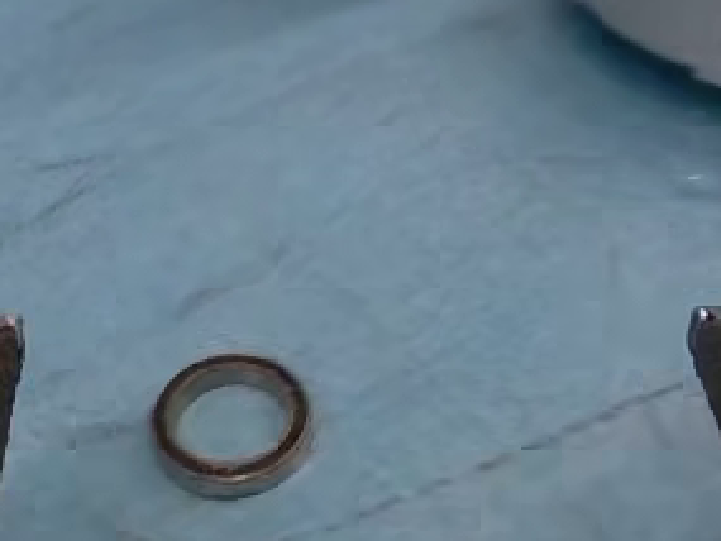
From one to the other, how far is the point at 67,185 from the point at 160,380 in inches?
1.94

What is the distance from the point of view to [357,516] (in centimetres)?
12.2

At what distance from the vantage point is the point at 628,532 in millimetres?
120

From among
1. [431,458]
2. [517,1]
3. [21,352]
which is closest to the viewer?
[21,352]

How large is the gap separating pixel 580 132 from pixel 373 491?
81mm

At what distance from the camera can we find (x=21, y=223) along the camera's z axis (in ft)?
0.534

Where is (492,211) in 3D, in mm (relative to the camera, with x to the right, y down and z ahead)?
(21, -9, 161)

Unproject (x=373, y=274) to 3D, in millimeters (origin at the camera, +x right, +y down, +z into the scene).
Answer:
(2, 1, 152)

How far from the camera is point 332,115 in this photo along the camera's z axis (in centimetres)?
18.2

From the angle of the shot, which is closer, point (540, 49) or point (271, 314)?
point (271, 314)

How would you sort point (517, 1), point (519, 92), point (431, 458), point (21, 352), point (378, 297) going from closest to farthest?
point (21, 352), point (431, 458), point (378, 297), point (519, 92), point (517, 1)

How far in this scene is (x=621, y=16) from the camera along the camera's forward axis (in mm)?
180

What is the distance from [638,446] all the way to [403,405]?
0.030m

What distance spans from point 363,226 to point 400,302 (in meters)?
0.018

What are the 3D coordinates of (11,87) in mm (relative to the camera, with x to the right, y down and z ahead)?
(-69, -36, 192)

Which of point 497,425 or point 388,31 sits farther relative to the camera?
point 388,31

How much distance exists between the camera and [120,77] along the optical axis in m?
0.192

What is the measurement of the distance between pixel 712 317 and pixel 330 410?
0.169ft

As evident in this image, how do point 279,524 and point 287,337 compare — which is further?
point 287,337

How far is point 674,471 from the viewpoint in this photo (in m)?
0.126

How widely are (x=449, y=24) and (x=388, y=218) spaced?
6.1cm

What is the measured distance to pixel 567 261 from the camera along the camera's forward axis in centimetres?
15.3

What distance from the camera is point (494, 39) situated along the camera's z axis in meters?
0.198
